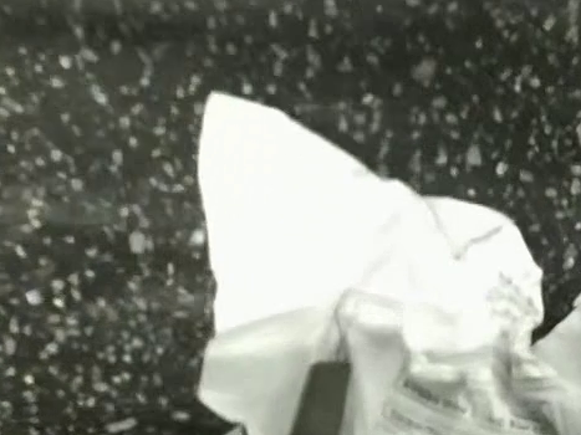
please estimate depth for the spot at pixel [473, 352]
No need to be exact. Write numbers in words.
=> Seventeen centimetres
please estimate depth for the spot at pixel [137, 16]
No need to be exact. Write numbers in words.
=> Seventeen centimetres
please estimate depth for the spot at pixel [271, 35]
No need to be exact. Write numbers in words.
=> Seventeen centimetres
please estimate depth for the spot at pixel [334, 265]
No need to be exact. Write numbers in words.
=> Seventeen centimetres
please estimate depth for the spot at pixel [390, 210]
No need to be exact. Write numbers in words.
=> Eighteen centimetres
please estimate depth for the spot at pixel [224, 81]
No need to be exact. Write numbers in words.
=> Seventeen centimetres
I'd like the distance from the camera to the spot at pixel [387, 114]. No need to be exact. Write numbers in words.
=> Seventeen centimetres
